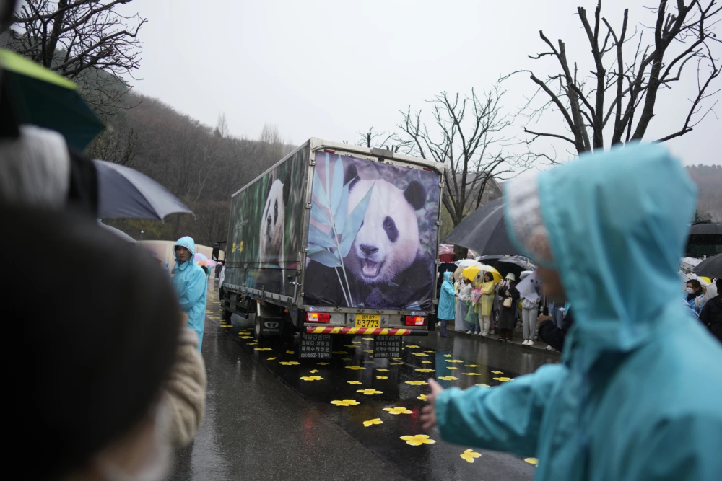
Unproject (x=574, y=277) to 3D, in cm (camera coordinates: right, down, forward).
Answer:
(46, 8, 107)

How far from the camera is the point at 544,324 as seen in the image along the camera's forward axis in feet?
14.3

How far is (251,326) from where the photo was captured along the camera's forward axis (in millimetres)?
14266

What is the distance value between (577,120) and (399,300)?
558cm

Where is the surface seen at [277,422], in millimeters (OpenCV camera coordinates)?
(-944, 2059, 5621)

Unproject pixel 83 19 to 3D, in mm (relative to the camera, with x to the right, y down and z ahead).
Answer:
(-4181, -3327, 7480)

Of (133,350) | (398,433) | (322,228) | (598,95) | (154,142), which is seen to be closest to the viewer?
(133,350)

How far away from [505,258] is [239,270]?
30.6ft

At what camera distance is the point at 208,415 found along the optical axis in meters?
5.85

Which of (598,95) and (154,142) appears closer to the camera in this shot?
(598,95)

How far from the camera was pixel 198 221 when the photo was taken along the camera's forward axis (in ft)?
209

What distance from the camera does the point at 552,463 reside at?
1156 mm

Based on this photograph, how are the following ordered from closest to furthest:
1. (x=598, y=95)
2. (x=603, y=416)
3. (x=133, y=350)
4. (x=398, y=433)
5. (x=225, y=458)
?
(x=133, y=350) → (x=603, y=416) → (x=225, y=458) → (x=398, y=433) → (x=598, y=95)

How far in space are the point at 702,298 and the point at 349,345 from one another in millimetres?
7448

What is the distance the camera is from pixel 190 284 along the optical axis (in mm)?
6051

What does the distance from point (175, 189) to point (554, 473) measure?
258 ft

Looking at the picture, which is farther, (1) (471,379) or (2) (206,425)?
(1) (471,379)

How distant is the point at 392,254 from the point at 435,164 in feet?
6.04

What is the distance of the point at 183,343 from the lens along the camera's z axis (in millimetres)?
1411

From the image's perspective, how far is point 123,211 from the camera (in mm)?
3000

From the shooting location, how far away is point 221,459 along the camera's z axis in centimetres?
454

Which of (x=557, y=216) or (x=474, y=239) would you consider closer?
(x=557, y=216)

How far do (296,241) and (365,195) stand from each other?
4.54ft
